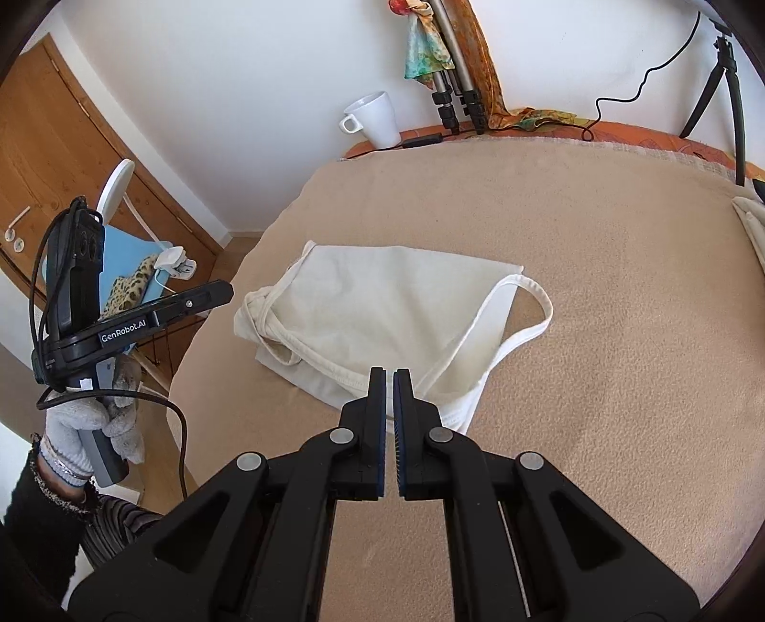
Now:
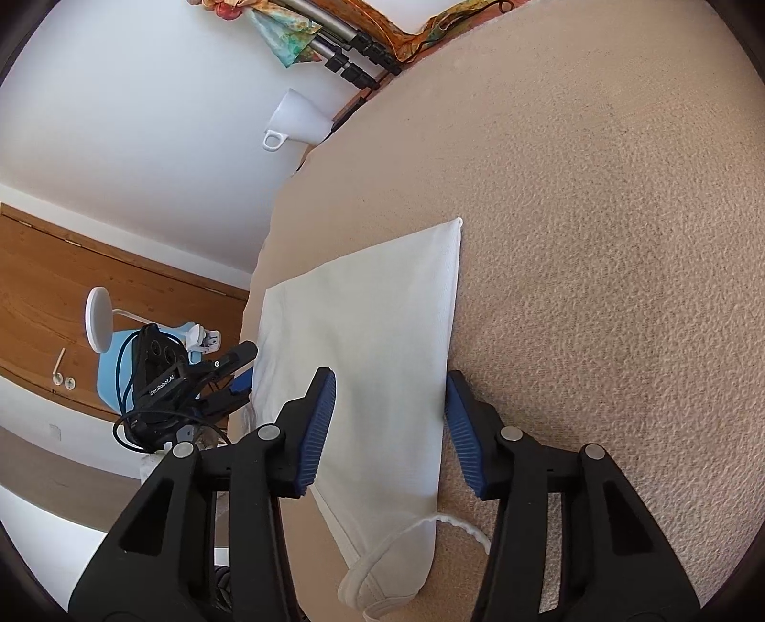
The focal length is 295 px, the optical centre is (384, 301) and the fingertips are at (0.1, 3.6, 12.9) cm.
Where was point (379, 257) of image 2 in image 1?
[456, 266]
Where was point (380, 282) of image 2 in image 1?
[454, 283]
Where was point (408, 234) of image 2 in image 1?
[483, 258]
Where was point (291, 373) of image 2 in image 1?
[333, 325]
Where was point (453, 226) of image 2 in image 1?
[518, 269]
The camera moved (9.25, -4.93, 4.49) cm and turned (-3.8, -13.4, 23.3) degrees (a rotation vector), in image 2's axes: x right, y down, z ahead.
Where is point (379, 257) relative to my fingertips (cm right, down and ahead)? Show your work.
Match in image 1: (456, 266)
Lens distortion: small
Corrected for the turn = (456, 266) rotated by (3.8, 13.4, -23.3) degrees = (508, 200)
Disparity in x = 508 - 379 = 129 px
Pixels from centre = 508 - 384 = 124 px
Depth = (focal length * move right - pixels from centre * move ahead) / disparity = (295 * 9.25 - 124 * 4.49) / 129 = (2728.75 - 556.76) / 129 = 2171.99 / 129 = 16.8 cm
Right of the camera = (x - centre x) * depth / focal length = (379 - 384) * 16.8 / 295 = -0.3 cm
Down from the camera = (y - centre y) * depth / focal length = (257 - 301) * 16.8 / 295 = -2.5 cm
Offset = (right, down, depth) - fingertips = (-0.3, -2.5, 16.8) - (0.1, 3.6, 12.9) = (-0.4, -6.1, 3.9) cm
Would the fingertips close on that exact spot? no
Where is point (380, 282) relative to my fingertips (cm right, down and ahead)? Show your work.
Match in image 1: (454, 283)
Lens distortion: small
Corrected for the turn = (454, 283) rotated by (3.8, 13.4, -23.3) degrees = (513, 218)
Disparity in x = 513 - 380 = 133 px
Pixels from centre = 513 - 384 = 129 px
Depth = (focal length * move right - pixels from centre * move ahead) / disparity = (295 * 9.25 - 129 * 4.49) / 133 = (2728.75 - 579.21) / 133 = 2149.54 / 133 = 16.2 cm
Right of the camera = (x - centre x) * depth / focal length = (380 - 384) * 16.2 / 295 = -0.2 cm
Down from the camera = (y - centre y) * depth / focal length = (282 - 301) * 16.2 / 295 = -1.0 cm
Offset = (right, down, depth) - fingertips = (-0.2, -1.0, 16.2) - (0.1, 3.6, 12.9) = (-0.3, -4.6, 3.3) cm
Would the fingertips close on that exact spot? no
